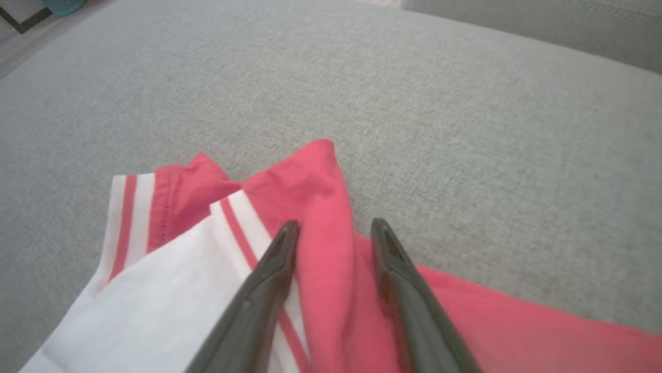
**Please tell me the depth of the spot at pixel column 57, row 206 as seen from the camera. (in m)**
0.156 m

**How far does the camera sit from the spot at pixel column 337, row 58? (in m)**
0.186 m

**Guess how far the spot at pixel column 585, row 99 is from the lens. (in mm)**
145 mm

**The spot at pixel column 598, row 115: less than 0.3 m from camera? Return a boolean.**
true

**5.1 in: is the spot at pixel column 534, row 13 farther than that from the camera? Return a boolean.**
true

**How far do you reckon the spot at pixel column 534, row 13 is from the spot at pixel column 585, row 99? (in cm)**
24.6 cm

